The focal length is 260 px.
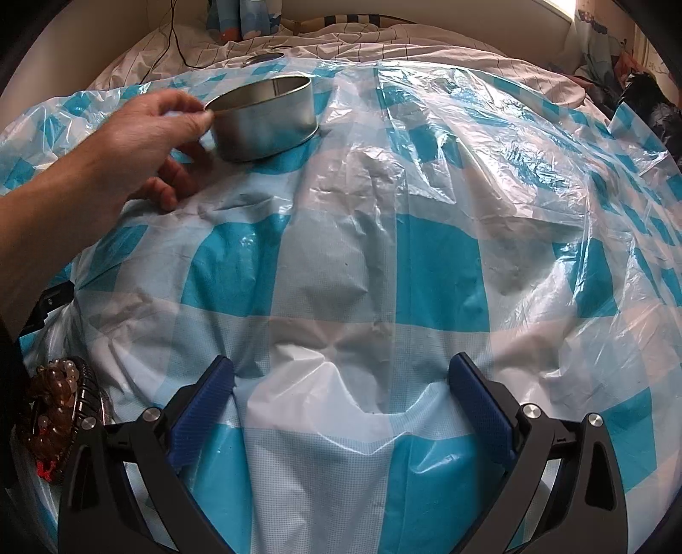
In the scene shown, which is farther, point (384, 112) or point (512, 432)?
point (384, 112)

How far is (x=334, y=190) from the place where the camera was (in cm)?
14.1

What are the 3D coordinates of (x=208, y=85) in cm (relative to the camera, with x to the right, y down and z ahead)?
(-24.8, -36.9, 33.1)

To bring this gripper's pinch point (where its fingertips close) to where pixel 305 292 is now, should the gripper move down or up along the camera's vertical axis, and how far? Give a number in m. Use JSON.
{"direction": "up", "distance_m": 0.034}

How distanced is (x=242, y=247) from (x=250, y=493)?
0.370 feet

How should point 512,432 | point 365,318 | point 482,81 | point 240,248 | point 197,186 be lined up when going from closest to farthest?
point 512,432
point 365,318
point 240,248
point 197,186
point 482,81

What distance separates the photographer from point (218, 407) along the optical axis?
83 mm

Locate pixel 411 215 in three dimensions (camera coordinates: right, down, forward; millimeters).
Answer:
(36, -36, 129)

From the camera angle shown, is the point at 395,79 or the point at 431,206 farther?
the point at 395,79

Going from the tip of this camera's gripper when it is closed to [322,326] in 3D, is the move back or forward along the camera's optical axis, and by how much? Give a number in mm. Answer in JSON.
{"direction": "back", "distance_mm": 23}

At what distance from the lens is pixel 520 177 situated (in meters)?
0.156

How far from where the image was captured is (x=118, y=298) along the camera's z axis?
0.105m

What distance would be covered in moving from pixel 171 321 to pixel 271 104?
0.144 metres

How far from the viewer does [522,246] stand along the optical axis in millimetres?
128

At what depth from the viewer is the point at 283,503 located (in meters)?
0.061

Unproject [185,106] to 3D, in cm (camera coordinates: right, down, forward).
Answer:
(-11.8, -13.5, 13.6)

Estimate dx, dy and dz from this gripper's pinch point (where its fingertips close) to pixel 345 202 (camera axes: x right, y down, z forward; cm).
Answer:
(0.0, -8.1, 0.6)

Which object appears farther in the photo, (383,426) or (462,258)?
(462,258)

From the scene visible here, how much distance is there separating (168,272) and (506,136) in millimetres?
306

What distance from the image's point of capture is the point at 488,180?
148 millimetres

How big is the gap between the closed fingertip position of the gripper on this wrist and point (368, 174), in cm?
10.3

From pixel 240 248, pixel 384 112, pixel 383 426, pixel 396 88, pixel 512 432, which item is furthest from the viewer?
pixel 396 88

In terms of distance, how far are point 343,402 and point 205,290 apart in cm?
8.3

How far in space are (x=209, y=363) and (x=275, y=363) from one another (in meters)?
0.033

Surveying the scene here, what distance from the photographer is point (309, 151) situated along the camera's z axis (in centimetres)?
17.2

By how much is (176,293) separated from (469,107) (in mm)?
364

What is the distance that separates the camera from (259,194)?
0.155 meters
